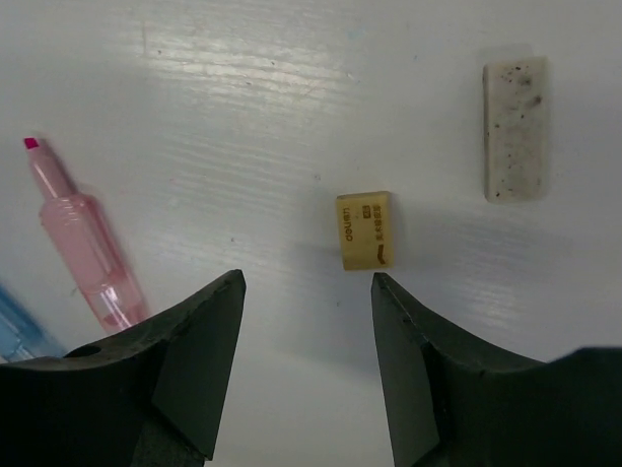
Let me know the depth of pixel [426, 131]. (Unit: m) Reply in plain English.

Pixel [426, 131] has a depth from the camera of 0.164 m.

Tell me the distance from the viewpoint to pixel [610, 222]. (Unit: m) Reply in plain English.

In camera coordinates, pixel [610, 222] has a depth of 0.161 m.

please estimate depth for the speckled white eraser at [515, 128]
(Unit: m) Reply in plain English.

The camera sees the speckled white eraser at [515, 128] at a depth of 0.148 m.

Determine whether the tan eraser at [363, 230] is positioned farther from the camera than pixel [375, 293]. (yes/no)

yes

Work out how far pixel [93, 73] is from the camera's viewpoint. (Unit: m) Reply in plain English.

The distance from the camera to pixel [93, 73] is 0.182 m.

